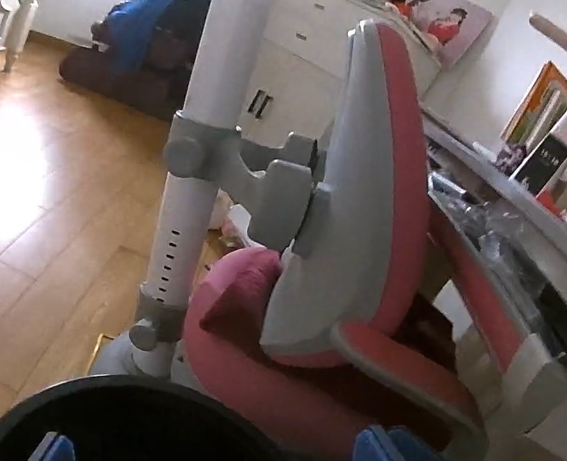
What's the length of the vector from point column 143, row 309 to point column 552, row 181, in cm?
84
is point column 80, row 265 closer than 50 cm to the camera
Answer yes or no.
No.
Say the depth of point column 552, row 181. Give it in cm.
78
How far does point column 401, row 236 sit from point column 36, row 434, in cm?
34
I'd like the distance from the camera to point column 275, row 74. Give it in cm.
210
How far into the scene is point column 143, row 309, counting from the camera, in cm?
64
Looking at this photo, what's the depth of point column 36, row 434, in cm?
24
